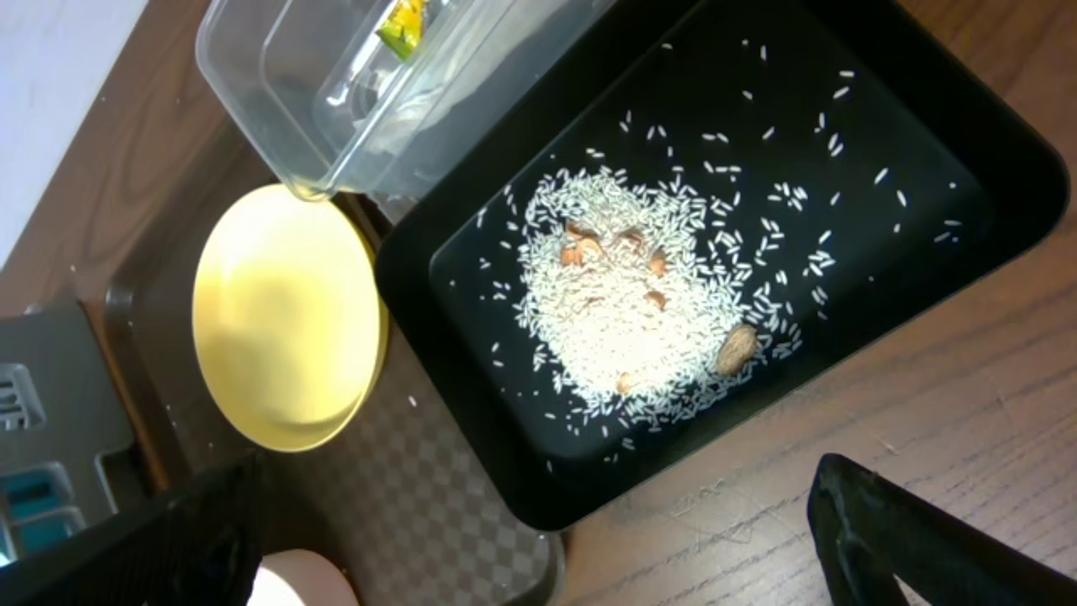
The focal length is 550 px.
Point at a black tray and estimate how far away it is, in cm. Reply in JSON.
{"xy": [663, 64], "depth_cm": 28.4}
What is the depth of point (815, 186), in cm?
25.4
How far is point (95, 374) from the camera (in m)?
0.500
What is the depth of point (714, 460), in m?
0.280
